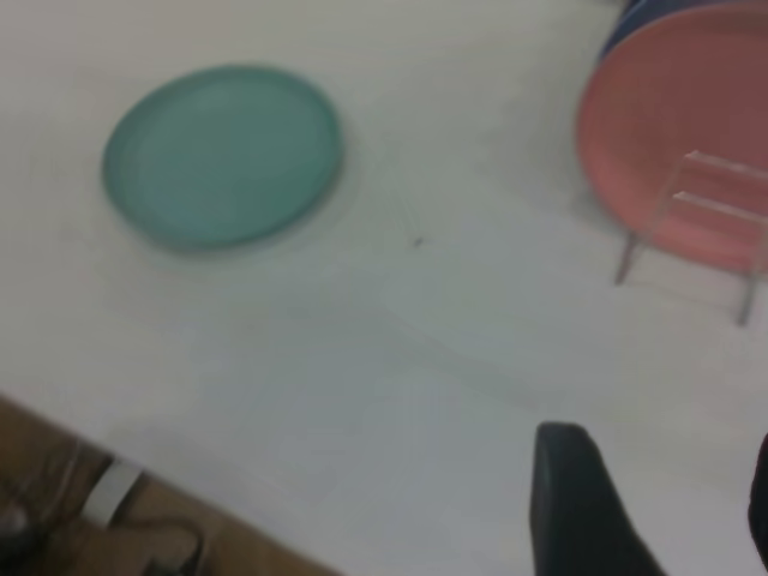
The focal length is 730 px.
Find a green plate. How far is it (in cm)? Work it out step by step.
Location: (222, 156)
Opposite edges: (108, 195), (338, 119)
Apparent size = sqrt((338 - 108)^2 + (195 - 119)^2) = 242 px
Real size ≈ 20.5 cm
Distance from the camera = focal length * real size / apparent size = 730 * 20.5 / 242 = 61.8 cm
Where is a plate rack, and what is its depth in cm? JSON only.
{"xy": [708, 203], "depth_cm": 51.8}
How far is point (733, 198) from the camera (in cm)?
50.7
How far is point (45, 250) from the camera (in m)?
0.608
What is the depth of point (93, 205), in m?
0.629
